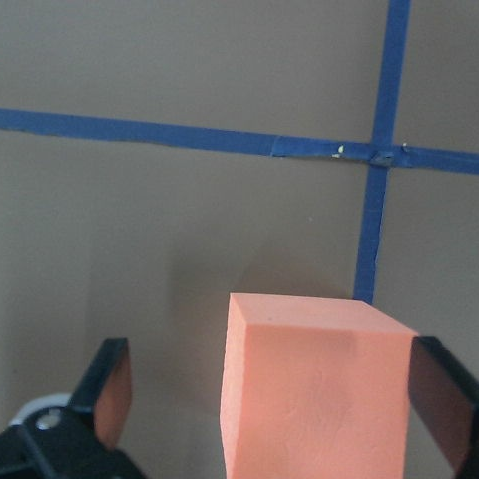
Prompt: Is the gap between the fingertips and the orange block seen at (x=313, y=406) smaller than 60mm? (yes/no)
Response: Yes

